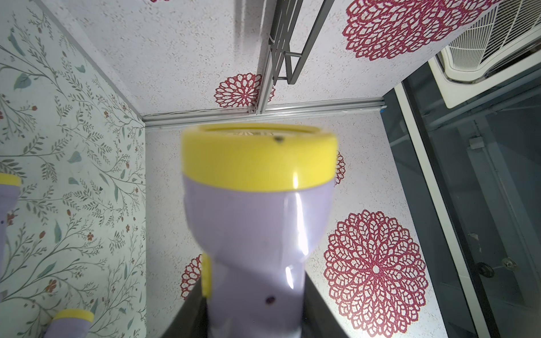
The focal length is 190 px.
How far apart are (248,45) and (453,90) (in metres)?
1.98

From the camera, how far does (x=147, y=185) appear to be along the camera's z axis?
622mm

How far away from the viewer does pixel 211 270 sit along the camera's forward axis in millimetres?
62

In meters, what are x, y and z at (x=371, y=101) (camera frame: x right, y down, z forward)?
(0.414, -0.266, 0.834)

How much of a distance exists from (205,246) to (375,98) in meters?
0.95

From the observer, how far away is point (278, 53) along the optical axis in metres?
0.40

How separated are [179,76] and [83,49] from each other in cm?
20.2

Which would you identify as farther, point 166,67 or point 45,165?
point 166,67

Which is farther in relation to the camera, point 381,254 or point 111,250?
point 381,254

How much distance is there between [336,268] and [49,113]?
806mm

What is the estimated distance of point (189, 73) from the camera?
508mm

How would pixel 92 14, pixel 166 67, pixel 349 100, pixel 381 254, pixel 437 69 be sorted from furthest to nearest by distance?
1. pixel 437 69
2. pixel 349 100
3. pixel 381 254
4. pixel 166 67
5. pixel 92 14

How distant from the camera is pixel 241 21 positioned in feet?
1.33

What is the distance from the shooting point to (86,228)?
30.6 centimetres

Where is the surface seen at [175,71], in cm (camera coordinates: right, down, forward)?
(-25.5, -24.3, 49.6)

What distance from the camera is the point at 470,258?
5.558 feet

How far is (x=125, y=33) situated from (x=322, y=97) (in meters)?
0.62

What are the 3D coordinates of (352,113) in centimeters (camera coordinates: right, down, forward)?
(34.4, -22.0, 84.0)

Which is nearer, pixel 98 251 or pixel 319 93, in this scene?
pixel 98 251

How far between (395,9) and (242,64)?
37.1 centimetres

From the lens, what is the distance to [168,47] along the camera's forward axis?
42.3cm

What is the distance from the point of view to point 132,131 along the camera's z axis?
51.4 centimetres

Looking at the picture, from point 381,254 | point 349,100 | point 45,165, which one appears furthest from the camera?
point 349,100
